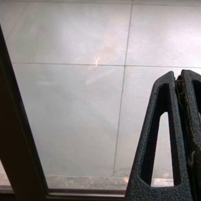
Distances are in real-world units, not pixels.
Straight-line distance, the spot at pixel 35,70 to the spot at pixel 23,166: 11 inches.
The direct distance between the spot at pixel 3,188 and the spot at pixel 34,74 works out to 18 inches.
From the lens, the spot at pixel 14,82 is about 27 inches away.
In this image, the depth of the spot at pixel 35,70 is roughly 27 inches.
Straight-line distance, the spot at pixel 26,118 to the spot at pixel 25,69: 5 inches.
